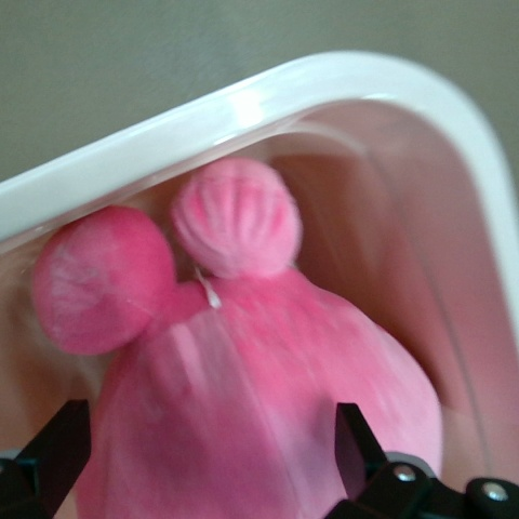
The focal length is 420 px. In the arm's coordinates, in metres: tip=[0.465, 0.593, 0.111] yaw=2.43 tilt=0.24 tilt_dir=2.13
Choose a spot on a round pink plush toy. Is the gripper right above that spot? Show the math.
Round pink plush toy: at (214, 413)
Spot straight below the gripper: (217, 413)
Error right in the picture ≈ -0.003 m
Error up in the picture ≈ 0.008 m
Picture right, in the arm's axes = (cos(yaw), sin(yaw)) = (cos(2.43), sin(2.43)) = (-0.757, 0.653)
Picture up, in the arm's axes = (-sin(yaw), cos(yaw)) = (-0.653, -0.757)
Move = error right × picture right + error up × picture up = -0.003 × (-0.757, 0.653) + 0.008 × (-0.653, -0.757) = (-0.003, -0.008) m
New position = tip + move = (0.465, 0.593) + (-0.003, -0.008) = (0.462, 0.585) m
Distance to move = √((-0.003)² + (-0.008)²) = 0.009 m
Lined up (within 0.02 m)? 0.009 < 0.02, so yes
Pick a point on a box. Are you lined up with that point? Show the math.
Box: at (389, 161)
Spot straight below the gripper: (217, 413)
Error right in the picture ≈ 0.076 m
Error up in the picture ≈ 0.097 m
Picture right, in the arm's axes = (cos(yaw), sin(yaw)) = (cos(2.43), sin(2.43)) = (-0.757, 0.653)
Picture up, in the arm's axes = (-sin(yaw), cos(yaw)) = (-0.653, -0.757)
Move = error right × picture right + error up × picture up = 0.076 × (-0.757, 0.653) + 0.097 × (-0.653, -0.757) = (-0.121, -0.024) m
New position = tip + move = (0.465, 0.593) + (-0.121, -0.024) = (0.344, 0.569) m
Distance to move = √((-0.121)² + (-0.024)²) = 0.123 m
Lined up (within 0.02 m)? 0.123 ≥ 0.02, so no
